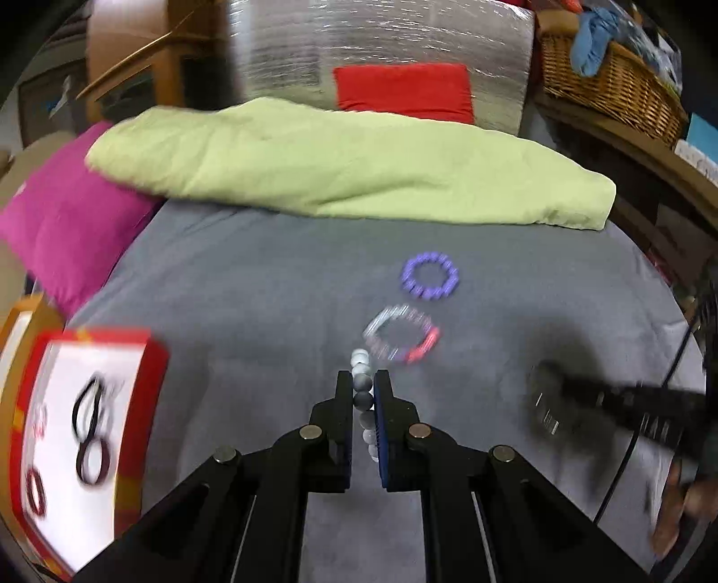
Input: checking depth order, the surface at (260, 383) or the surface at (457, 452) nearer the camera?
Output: surface at (457, 452)
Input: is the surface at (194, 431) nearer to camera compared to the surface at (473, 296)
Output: yes
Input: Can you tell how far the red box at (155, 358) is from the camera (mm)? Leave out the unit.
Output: 171
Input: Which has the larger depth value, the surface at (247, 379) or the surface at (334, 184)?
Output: surface at (334, 184)
